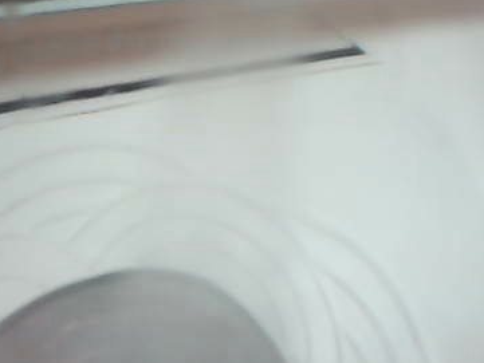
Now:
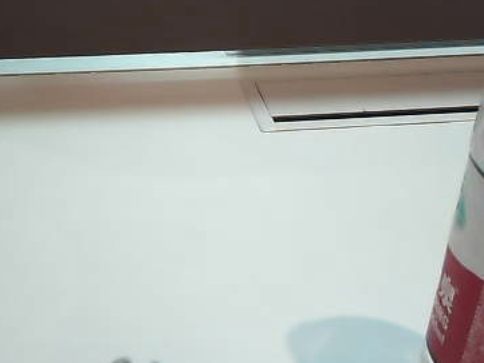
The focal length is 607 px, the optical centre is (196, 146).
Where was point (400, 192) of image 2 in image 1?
[44, 243]
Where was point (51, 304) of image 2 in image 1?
out of view
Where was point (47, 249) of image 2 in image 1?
out of view
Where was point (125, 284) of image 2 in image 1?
out of view
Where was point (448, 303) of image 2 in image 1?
out of view
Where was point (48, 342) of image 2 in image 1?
out of view
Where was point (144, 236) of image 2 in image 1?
out of view
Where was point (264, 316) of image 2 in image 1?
out of view
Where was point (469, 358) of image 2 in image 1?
out of view
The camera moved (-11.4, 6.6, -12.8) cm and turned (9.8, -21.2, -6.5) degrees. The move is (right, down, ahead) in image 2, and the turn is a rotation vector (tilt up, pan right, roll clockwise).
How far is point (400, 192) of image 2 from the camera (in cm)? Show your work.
Match in image 1: (44, 243)
Lens distortion: small
Corrected for the turn = (44, 243) rotated by (-9.8, 21.2, 6.5) degrees = (254, 345)
Parallax in y = 345 − 192 = 153 px
Pixels from centre = 345 − 146 = 199 px
Depth = (focal length × move down − pixels from centre × move ahead) ÷ parallax = (607 × 6.6 − 199 × (-12.8)) ÷ 153 = (4006.2 − (-2547.2)) ÷ 153 = 6553.4 ÷ 153 = 42.8 cm
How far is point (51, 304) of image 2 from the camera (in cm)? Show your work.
Match in image 1: out of view, so can't triangulate
Depth by eye ≈ 33.1 cm
